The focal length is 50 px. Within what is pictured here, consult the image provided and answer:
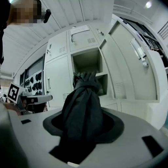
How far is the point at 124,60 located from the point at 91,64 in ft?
1.75

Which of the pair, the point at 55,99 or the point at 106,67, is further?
the point at 55,99

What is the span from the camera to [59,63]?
1.290 feet

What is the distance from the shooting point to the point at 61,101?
0.36 m

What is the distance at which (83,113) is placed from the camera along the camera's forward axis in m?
0.07

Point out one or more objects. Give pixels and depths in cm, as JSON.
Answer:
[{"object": "umbrella", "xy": [82, 105], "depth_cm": 8.3}]

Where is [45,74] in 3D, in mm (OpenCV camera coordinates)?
(-378, -87, 410)

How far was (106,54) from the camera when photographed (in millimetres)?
304

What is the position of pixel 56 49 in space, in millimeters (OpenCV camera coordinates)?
(-292, -371, 421)

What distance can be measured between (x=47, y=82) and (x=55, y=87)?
11.0cm

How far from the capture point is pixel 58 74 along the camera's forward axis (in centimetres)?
38.3

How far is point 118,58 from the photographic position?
0.22 m

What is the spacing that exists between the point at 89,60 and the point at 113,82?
40.1 cm

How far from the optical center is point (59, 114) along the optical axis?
7.2 cm

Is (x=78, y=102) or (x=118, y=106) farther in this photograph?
(x=118, y=106)

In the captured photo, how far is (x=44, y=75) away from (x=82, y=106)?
52.8 cm

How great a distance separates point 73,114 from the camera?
0.07 metres

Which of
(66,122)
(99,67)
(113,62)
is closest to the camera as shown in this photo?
(66,122)
